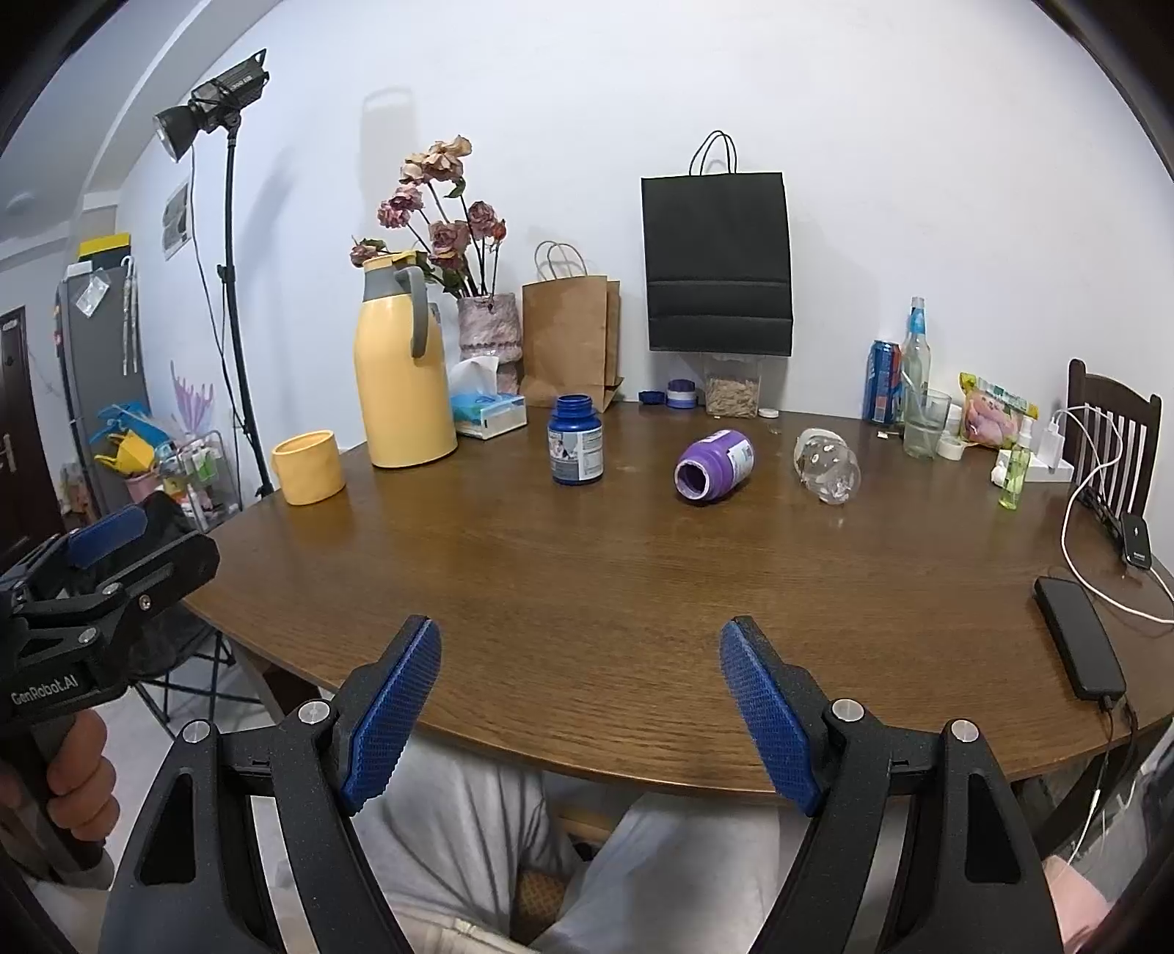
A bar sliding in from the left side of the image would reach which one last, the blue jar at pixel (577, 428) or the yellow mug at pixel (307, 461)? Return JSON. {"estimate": "the blue jar"}
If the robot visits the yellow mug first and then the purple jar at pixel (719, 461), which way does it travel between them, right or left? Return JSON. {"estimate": "right"}
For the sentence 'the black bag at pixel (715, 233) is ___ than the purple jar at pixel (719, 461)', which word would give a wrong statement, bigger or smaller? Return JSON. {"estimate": "smaller"}
